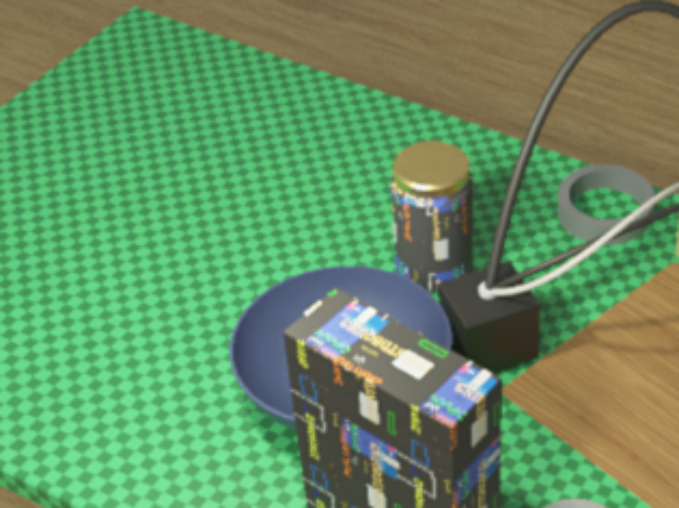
### Depth estimate for point x=442, y=332, please. (in meters) Leave out the unit.
1.32

### How far off is point x=173, y=201 from whoever took this picture? (in meters) Leave out the unit.
1.55

### Tell me the distance between point x=356, y=313 and point x=442, y=332. (in meters) Leave out the unit.
0.23

### Which is closer to the camera if you compare point x=591, y=220 and point x=356, y=313?
point x=356, y=313

### From where the camera is, is point x=436, y=386 the more distant one compared to point x=111, y=407?
No.

### distance camera point x=113, y=414
(in meters) Leave out the unit.
1.35

### How far is it from point x=111, y=407 over to point x=436, y=386? (in meters) Leave out the unit.
0.41

### Roughly how far is point x=591, y=220 from point x=173, y=201 in the actual scene? (in meters) Leave out the unit.
0.42

